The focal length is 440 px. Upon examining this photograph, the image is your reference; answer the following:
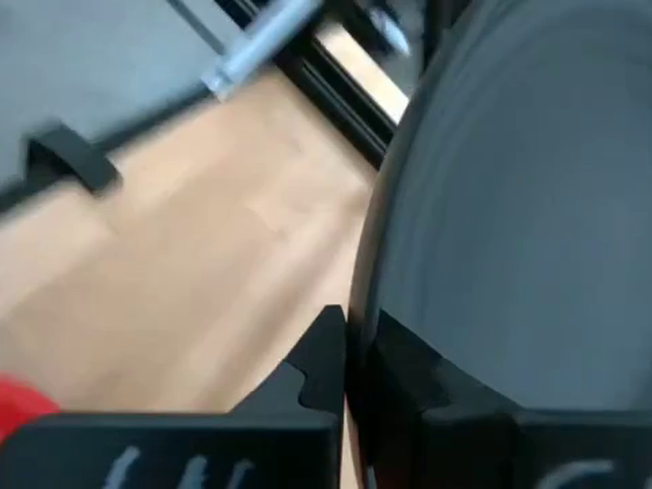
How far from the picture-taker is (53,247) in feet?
0.85

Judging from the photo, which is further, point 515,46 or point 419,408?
point 515,46

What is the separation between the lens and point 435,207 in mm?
116

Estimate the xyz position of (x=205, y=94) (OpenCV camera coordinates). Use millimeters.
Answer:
(-112, -139, 398)

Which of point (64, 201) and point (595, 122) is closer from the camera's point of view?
point (595, 122)

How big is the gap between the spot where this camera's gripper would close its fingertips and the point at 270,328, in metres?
0.23

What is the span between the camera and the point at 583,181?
135 millimetres

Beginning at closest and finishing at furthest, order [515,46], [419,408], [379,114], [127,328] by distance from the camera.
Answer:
[419,408], [515,46], [127,328], [379,114]

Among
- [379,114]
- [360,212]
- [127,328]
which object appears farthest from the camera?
[379,114]

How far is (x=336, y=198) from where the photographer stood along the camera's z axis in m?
0.44

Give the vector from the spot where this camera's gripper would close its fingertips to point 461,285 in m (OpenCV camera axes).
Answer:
(0.033, -0.007, 0.014)

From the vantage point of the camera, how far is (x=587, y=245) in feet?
0.46

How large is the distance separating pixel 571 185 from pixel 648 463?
0.11m

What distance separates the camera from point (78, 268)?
26.2 cm

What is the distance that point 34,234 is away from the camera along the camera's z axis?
0.838 feet

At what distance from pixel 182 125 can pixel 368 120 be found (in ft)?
0.77

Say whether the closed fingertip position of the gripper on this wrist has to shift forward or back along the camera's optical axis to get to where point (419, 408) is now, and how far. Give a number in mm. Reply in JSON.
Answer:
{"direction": "back", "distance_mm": 50}

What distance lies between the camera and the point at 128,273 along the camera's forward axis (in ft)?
0.92

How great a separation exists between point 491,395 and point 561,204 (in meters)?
0.09

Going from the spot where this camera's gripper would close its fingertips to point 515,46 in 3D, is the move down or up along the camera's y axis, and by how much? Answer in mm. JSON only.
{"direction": "up", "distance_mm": 69}

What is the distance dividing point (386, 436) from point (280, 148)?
14.87 inches

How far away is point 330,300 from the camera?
1.225 ft

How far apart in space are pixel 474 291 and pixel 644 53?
0.286 ft

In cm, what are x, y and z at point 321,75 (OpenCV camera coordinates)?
(-0.7, -19.4, 50.1)

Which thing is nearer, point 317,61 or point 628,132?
point 628,132

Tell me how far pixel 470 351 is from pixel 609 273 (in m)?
0.06

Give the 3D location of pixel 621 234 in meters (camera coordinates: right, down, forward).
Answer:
(0.095, -0.003, 0.146)
